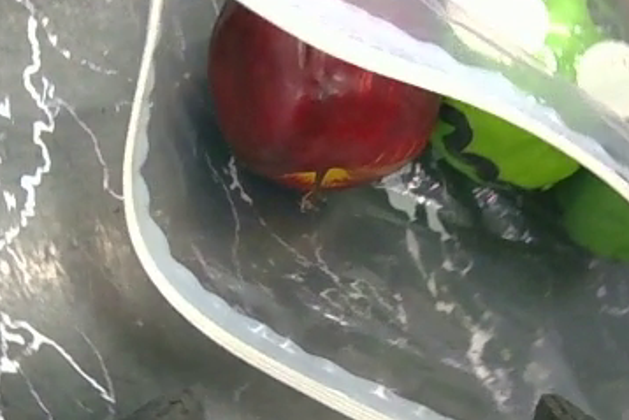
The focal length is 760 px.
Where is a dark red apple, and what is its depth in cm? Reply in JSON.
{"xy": [325, 125], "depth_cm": 21.8}
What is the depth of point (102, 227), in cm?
24.7
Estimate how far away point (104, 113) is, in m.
0.251
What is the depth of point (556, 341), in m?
0.330
